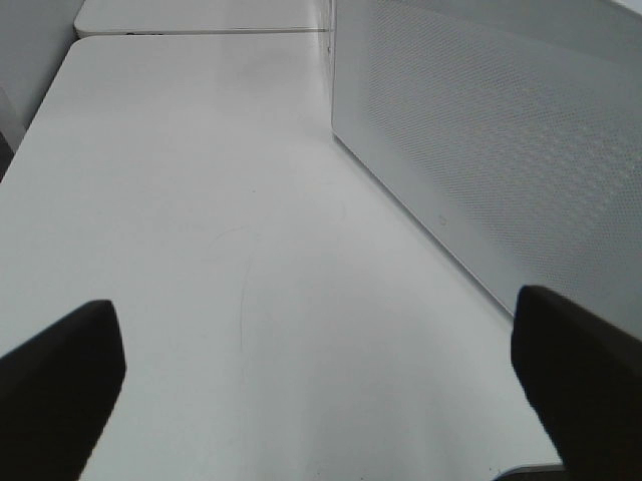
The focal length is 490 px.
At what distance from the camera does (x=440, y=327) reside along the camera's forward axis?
405mm

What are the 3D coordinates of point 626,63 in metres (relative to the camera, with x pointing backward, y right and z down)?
(-0.248, 0.153, -0.077)

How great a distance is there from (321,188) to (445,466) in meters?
0.277

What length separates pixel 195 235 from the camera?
1.545 feet

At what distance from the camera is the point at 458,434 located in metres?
0.350

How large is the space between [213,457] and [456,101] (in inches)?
11.99

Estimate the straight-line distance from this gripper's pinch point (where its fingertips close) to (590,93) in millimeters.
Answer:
233

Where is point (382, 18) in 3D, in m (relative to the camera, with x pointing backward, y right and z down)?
(-0.404, 0.051, -0.162)

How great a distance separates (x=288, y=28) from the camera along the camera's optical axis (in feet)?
2.390

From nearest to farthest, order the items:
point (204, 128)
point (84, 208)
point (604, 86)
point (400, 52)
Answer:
1. point (604, 86)
2. point (400, 52)
3. point (84, 208)
4. point (204, 128)

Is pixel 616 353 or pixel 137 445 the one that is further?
pixel 137 445

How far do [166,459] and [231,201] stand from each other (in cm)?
24.2

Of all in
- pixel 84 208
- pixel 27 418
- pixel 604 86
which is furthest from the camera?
pixel 84 208

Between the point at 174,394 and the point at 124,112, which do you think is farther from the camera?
the point at 124,112

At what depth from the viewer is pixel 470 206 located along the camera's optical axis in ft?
1.306

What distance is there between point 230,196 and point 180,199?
0.165 ft

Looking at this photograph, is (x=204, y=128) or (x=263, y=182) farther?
(x=204, y=128)

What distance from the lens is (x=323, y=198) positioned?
0.502 meters

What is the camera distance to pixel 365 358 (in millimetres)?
388

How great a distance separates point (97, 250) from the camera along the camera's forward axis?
46.1 cm

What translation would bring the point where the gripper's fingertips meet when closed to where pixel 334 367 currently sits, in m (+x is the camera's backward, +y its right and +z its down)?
(-0.262, 0.012, 0.083)

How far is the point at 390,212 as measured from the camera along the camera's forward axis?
1.603 ft

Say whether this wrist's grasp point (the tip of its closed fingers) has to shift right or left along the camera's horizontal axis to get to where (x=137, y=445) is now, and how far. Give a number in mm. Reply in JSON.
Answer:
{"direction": "left", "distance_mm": 125}

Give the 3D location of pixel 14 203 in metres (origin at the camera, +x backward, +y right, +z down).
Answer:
(-0.501, -0.305, -0.015)

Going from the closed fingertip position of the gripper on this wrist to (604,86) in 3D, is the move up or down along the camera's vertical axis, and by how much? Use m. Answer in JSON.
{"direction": "up", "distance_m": 0.101}

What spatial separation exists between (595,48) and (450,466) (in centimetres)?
27.2

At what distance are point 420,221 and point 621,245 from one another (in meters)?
0.200
